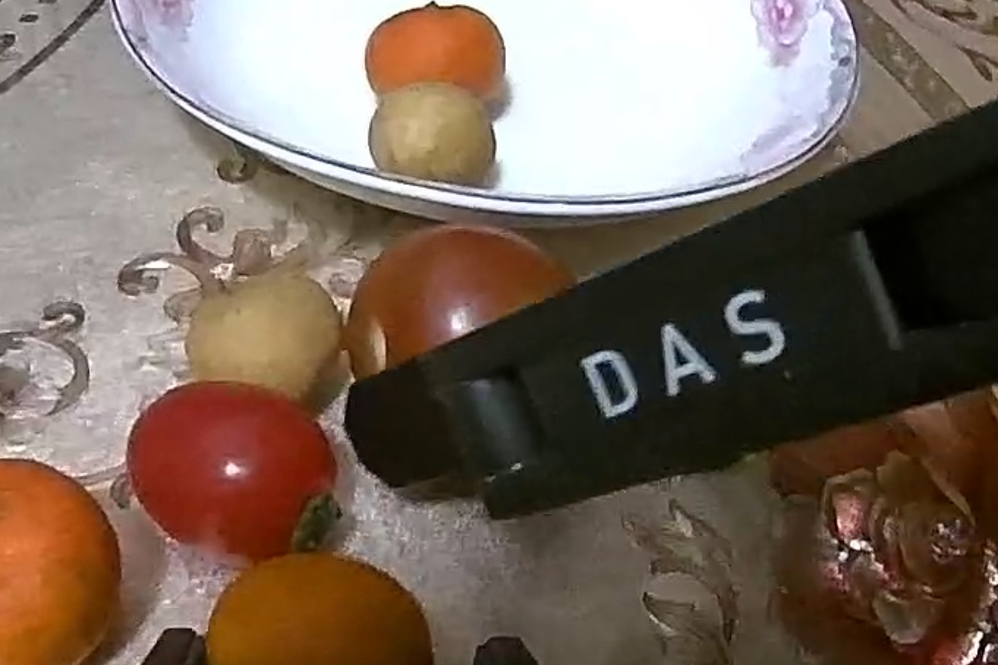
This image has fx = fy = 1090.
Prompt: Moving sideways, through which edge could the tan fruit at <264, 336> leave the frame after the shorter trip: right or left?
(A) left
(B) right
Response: (A) left

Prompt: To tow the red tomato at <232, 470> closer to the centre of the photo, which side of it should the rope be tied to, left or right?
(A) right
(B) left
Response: (A) right

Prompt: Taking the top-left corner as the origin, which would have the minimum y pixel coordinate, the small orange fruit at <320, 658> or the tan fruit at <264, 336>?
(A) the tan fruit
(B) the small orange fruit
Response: (A) the tan fruit

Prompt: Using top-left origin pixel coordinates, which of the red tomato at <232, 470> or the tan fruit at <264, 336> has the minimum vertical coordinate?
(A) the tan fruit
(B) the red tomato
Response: (A) the tan fruit

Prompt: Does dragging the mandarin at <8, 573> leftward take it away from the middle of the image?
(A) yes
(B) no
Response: (A) yes

